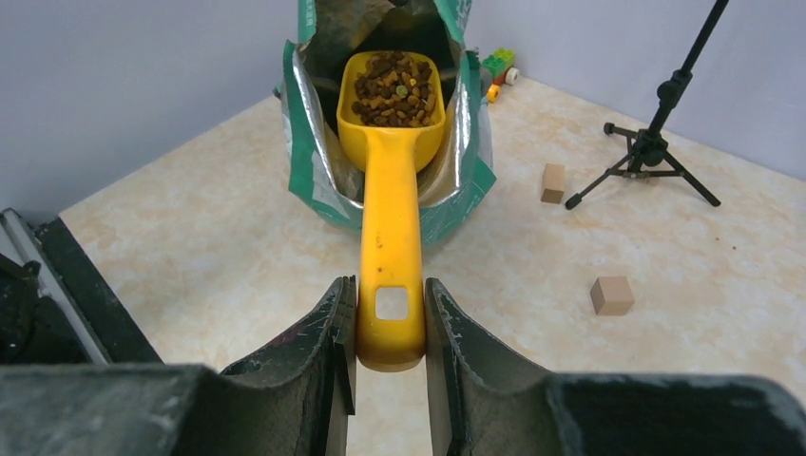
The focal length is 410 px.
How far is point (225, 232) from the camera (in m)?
0.54
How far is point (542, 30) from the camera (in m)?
0.67
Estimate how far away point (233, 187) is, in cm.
59.3
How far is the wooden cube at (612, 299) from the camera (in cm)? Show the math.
True size ≈ 3.9 cm
Endpoints: (612, 276), (612, 314)
Size in pixels = 314 − 276 = 38 px
Distance from the camera = focal length × true size / size in pixels = 410 × 3.9 / 38 = 42.1 cm
